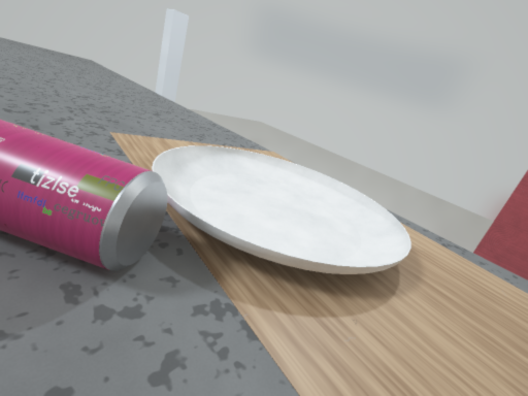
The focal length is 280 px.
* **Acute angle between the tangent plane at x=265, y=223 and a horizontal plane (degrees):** 0
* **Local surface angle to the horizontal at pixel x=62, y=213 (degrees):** 74
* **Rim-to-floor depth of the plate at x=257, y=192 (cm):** 2.2
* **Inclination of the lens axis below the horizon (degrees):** 21
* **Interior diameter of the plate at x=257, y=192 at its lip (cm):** 23.6
